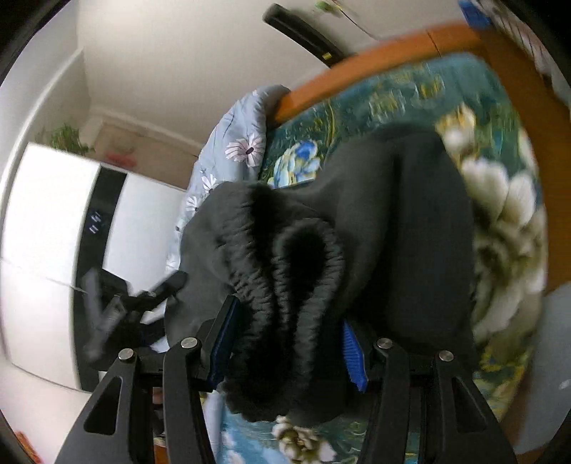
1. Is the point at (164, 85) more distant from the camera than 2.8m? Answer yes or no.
no
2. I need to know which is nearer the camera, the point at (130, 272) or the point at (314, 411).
the point at (314, 411)
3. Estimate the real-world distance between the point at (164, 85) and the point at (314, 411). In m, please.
about 2.66m
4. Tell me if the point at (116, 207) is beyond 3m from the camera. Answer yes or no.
no
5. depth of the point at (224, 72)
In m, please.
about 1.45m
